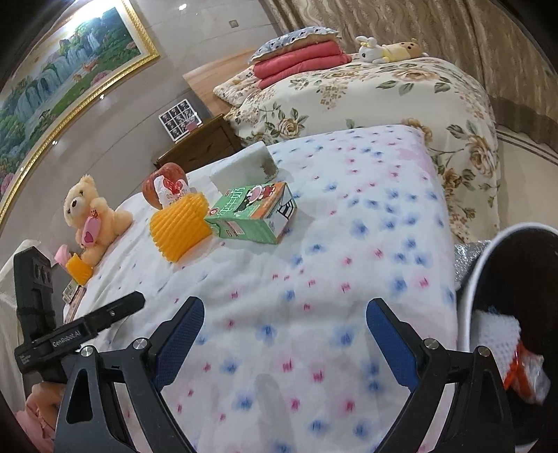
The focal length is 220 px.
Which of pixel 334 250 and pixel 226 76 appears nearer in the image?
pixel 334 250

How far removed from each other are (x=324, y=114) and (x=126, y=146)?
137.2 cm

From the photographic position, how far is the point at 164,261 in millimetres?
250

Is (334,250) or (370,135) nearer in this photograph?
(334,250)

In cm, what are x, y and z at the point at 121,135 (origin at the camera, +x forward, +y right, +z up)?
(107.8, -117.0, 75.4)

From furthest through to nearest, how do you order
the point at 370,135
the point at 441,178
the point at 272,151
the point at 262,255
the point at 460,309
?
the point at 441,178
the point at 272,151
the point at 370,135
the point at 262,255
the point at 460,309

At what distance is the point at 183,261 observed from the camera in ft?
0.76

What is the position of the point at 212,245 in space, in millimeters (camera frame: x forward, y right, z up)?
(228, -78, -7)

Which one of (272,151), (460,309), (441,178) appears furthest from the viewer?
(441,178)

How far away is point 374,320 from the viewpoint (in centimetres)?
9.9

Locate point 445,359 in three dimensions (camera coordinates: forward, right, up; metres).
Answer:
(0.053, 0.060, -0.044)

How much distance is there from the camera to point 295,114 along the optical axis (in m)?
0.89

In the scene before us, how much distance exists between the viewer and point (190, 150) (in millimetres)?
1160

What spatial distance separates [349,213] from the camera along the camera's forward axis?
175 millimetres

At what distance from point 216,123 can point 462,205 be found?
1.37 metres

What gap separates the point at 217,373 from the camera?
0.409 ft

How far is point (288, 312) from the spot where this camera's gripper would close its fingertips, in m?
0.02

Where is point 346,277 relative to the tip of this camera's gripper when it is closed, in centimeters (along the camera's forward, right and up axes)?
(0.8, 4.1, 1.1)

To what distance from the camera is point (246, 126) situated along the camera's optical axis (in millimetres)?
1181

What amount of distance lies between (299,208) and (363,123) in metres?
0.68

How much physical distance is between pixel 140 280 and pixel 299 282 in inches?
9.28

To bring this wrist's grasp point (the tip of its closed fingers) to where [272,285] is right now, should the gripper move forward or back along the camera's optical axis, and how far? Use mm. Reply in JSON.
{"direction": "forward", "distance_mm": 31}

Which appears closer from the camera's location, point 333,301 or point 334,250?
point 333,301

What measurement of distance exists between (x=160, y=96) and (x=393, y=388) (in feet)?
6.05

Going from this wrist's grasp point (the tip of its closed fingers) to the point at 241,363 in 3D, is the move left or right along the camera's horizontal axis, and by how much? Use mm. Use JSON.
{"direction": "left", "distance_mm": 30}

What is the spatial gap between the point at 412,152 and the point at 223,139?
1.31 metres

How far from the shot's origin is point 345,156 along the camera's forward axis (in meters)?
0.24
